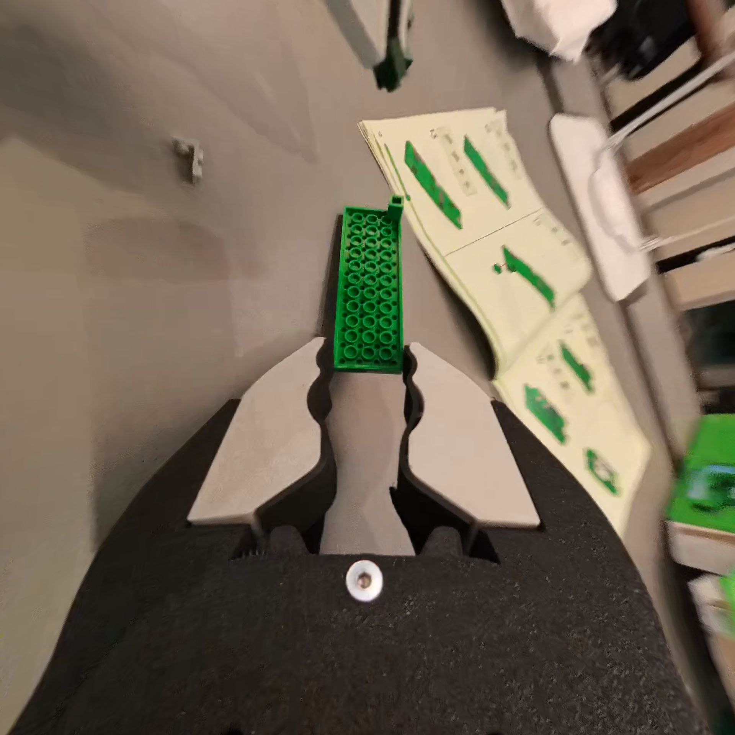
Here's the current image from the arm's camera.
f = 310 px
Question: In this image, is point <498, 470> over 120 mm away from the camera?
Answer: no

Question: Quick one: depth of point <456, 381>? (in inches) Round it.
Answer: 4

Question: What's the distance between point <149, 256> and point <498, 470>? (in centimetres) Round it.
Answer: 14

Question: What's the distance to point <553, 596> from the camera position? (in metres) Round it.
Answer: 0.05

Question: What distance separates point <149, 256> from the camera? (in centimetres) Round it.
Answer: 12

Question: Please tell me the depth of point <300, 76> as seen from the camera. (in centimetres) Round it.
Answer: 18

